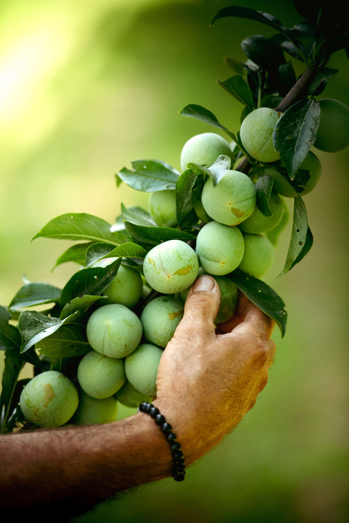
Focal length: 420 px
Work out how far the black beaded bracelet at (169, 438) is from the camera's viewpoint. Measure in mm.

283mm

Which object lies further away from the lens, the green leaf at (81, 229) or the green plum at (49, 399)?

the green leaf

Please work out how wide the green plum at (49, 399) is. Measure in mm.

40mm

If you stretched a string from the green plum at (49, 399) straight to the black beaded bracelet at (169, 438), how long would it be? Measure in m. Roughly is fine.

0.09m

